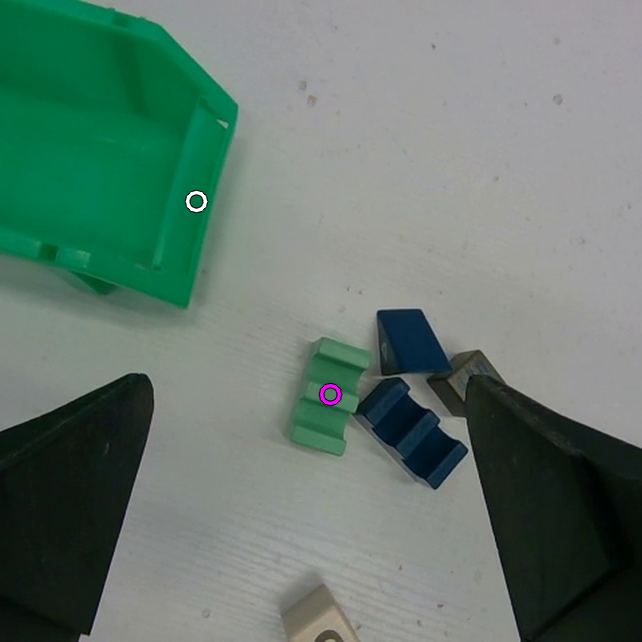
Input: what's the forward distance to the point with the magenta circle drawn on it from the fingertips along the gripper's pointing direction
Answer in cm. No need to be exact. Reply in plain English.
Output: 8 centimeters.
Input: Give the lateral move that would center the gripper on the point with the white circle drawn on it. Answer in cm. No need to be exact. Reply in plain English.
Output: It's 6 centimeters to the left.
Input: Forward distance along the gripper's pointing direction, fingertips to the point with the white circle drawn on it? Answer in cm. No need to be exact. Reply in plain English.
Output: 15 centimeters from the fingertips.
